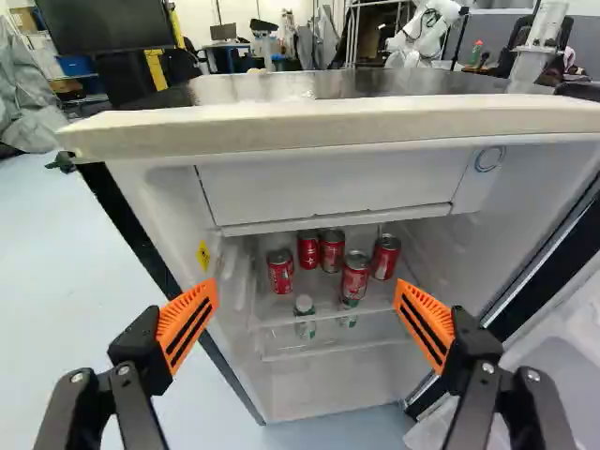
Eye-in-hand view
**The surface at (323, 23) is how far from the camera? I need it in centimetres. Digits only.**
627.5

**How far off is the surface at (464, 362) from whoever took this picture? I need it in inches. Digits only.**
4.2

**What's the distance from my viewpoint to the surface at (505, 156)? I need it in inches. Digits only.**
11.0

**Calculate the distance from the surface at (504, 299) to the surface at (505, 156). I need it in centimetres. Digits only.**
20.1

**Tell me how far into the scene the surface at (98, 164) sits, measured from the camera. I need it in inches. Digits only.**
6.2

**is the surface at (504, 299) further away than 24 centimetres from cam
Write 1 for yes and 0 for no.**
1

